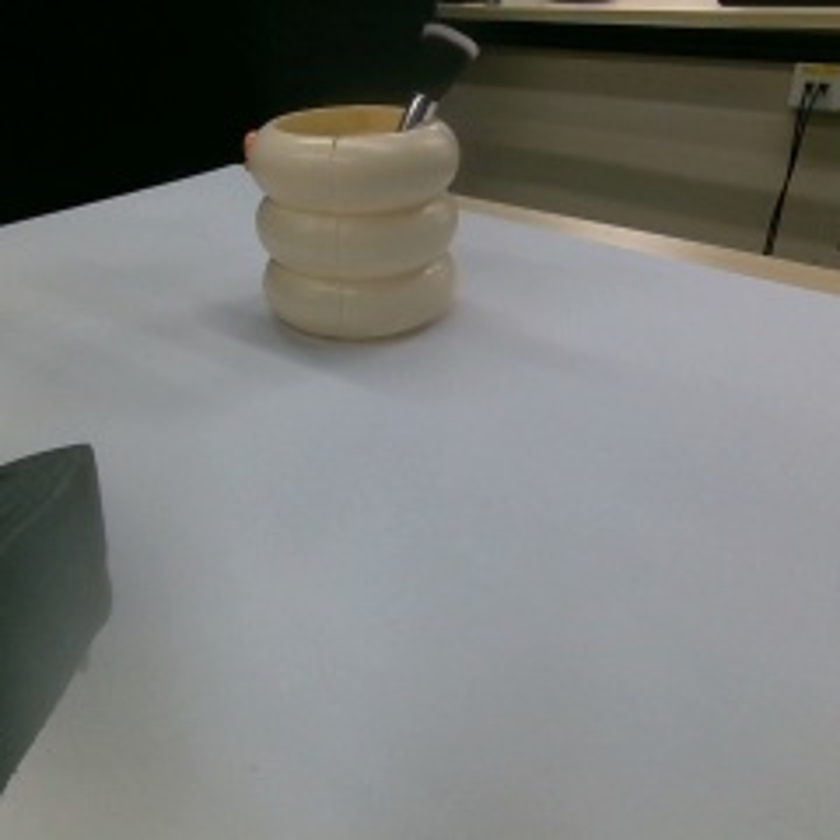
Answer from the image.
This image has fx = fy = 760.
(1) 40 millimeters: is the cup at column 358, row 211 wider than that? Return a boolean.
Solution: True
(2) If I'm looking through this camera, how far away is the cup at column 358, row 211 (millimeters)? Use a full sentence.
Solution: In this image, the depth of the cup at column 358, row 211 is roughly 348 millimeters.
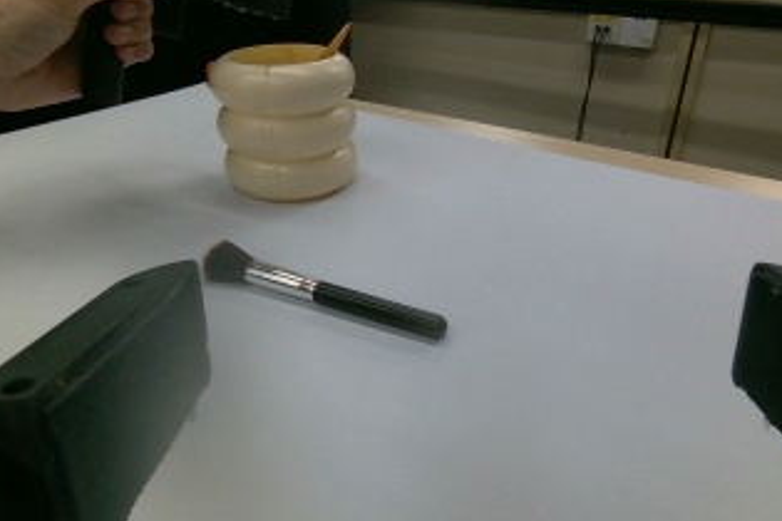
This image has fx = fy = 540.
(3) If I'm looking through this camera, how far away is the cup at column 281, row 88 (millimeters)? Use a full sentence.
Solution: In this image, the depth of the cup at column 281, row 88 is roughly 356 millimeters.
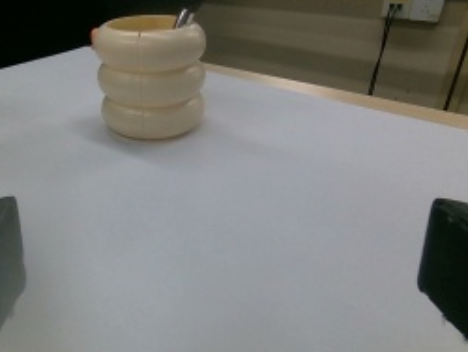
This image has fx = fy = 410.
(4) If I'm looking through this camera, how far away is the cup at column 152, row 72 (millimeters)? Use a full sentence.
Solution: In this image, the depth of the cup at column 152, row 72 is roughly 350 millimeters.
